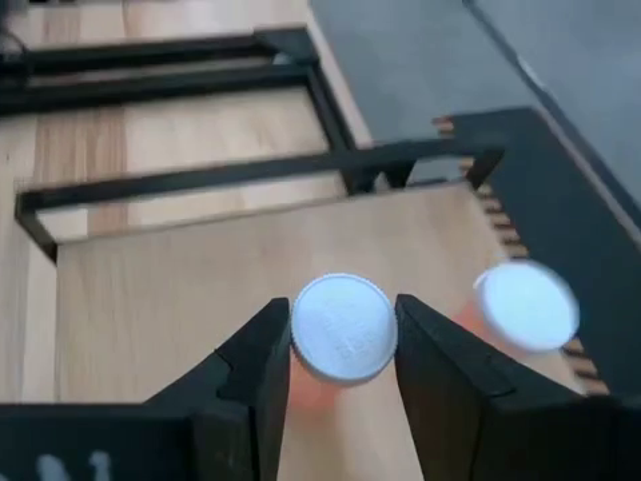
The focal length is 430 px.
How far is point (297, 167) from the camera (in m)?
0.173
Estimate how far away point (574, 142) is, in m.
1.855
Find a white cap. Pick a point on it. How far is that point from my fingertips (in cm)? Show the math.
Where the fingertips would meet: at (337, 315), depth ≈ 10.9 cm
White cap: at (342, 314), depth ≈ 10.4 cm
Forward = object depth - fingertip depth = 10.4 - 10.9 = -0.5 cm
Right of the fingertips ≈ 0.1 cm
Down from the fingertips ≈ -0.1 cm
Total distance = sqrt(forward^2 + right^2 + down^2) = sqrt((-0.5)^2 + 0.1^2 + (-0.1)^2) = 0.5 cm
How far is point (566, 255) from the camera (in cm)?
146.0
